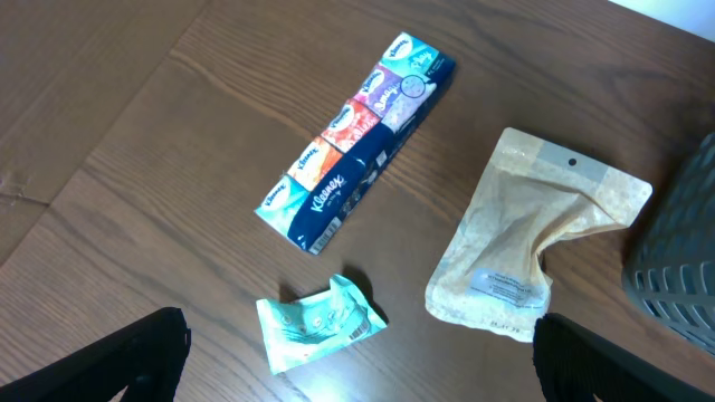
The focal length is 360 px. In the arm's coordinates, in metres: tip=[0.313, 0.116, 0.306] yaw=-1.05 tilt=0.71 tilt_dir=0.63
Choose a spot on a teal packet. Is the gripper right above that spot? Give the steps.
Teal packet: pixel (311, 325)
Spot straight below the gripper: (382, 302)
Gap right in the picture ~ -0.074 m
Gap up in the picture ~ -0.024 m
Picture right, in the arm's axes = (cos(yaw), sin(yaw)) = (cos(-1.05), sin(-1.05)) = (0.498, -0.867)
Picture up, in the arm's axes = (-sin(yaw), cos(yaw)) = (0.867, 0.498)
Move = gap right * picture right + gap up * picture up = -0.074 * (0.498, -0.867) + (-0.024) * (0.867, 0.498) = (-0.058, 0.052) m
Goal = tip + move = (0.313, 0.116) + (-0.058, 0.052) = (0.255, 0.168) m
Length of the move = sqrt((-0.058)**2 + 0.052**2) = 0.078 m
Lined up (within 0.02 m)? 0.078 >= 0.02, so no
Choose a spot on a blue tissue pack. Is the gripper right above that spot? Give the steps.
Blue tissue pack: pixel (304, 212)
Spot straight below the gripper: (382, 302)
Gap right in the picture ~ -0.078 m
Gap up in the picture ~ 0.089 m
Picture right, in the arm's axes = (cos(yaw), sin(yaw)) = (cos(-1.05), sin(-1.05)) = (0.498, -0.867)
Picture up, in the arm's axes = (-sin(yaw), cos(yaw)) = (0.867, 0.498)
Move = gap right * picture right + gap up * picture up = -0.078 * (0.498, -0.867) + 0.089 * (0.867, 0.498) = (0.038, 0.112) m
Goal = tip + move = (0.313, 0.116) + (0.038, 0.112) = (0.351, 0.228) m
Length of the move = sqrt(0.038**2 + 0.112**2) = 0.118 m
Lined up (within 0.02 m)? 0.118 >= 0.02, so no
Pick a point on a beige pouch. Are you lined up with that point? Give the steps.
Beige pouch: pixel (552, 197)
Spot straight below the gripper: (382, 302)
Gap right in the picture ~ 0.176 m
Gap up in the picture ~ 0.108 m
Picture right, in the arm's axes = (cos(yaw), sin(yaw)) = (cos(-1.05), sin(-1.05)) = (0.498, -0.867)
Picture up, in the arm's axes = (-sin(yaw), cos(yaw)) = (0.867, 0.498)
Move = gap right * picture right + gap up * picture up = 0.176 * (0.498, -0.867) + 0.108 * (0.867, 0.498) = (0.181, -0.099) m
Goal = tip + move = (0.313, 0.116) + (0.181, -0.099) = (0.494, 0.017) m
Length of the move = sqrt(0.181**2 + (-0.099)**2) = 0.206 m
Lined up (within 0.02 m)? 0.206 >= 0.02, so no
